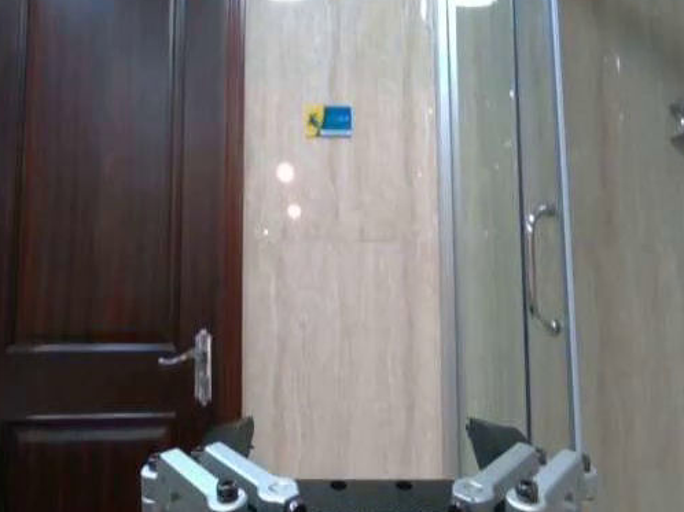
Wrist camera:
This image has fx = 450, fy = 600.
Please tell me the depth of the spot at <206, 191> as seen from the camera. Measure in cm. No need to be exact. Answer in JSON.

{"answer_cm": 120}

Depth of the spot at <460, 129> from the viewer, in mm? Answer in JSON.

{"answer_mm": 1113}

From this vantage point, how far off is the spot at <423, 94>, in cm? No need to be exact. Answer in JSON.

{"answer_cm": 118}

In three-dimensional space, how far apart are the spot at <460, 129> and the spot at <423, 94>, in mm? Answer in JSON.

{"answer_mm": 134}

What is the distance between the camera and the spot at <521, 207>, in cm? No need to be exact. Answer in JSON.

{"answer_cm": 80}

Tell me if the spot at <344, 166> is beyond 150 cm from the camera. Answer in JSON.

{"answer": false}

